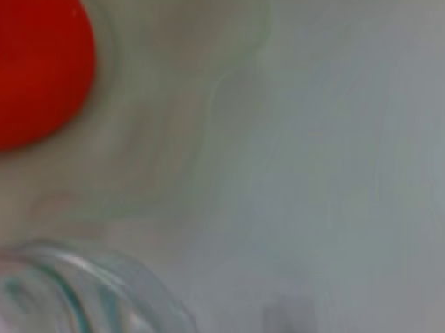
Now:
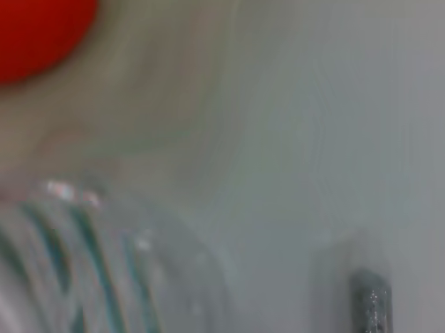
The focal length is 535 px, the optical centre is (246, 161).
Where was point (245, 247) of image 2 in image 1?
[216, 309]
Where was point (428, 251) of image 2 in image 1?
[386, 317]
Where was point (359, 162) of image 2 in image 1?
[324, 231]
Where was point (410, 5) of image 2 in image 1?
[369, 92]
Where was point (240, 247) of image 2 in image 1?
[211, 310]
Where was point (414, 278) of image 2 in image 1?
out of view
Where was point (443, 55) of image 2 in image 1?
[399, 137]
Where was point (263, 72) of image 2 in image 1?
[238, 147]
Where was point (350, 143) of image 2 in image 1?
[315, 213]
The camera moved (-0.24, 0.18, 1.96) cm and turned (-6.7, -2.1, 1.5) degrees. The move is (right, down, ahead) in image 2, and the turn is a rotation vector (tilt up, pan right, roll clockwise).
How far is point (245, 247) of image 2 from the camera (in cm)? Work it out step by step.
Match in image 1: (216, 309)
Lens distortion: small
With the camera's turn undone = (216, 309) rotated by (6.7, 2.1, -1.5) degrees = (239, 244)
Parallax in x = 239 − 245 = -6 px, too small to triangulate
Depth by eye ≈ 20.5 cm
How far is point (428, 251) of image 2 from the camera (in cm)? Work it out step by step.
Match in image 1: (386, 317)
Lens distortion: small
With the camera's turn undone = (386, 317) rotated by (6.7, 2.1, -1.5) degrees = (406, 248)
Parallax in x = 406 − 428 = -22 px
Pixels from centre = 406 − 246 = 160 px
Depth = (focal length × move right − pixels from centre × move ahead) ÷ parallax = (535 × (-0.24) − 160 × 1.96) ÷ (-22) = (-128.4 − 313.6) ÷ (-22) = -442 ÷ (-22) = 20.1 cm
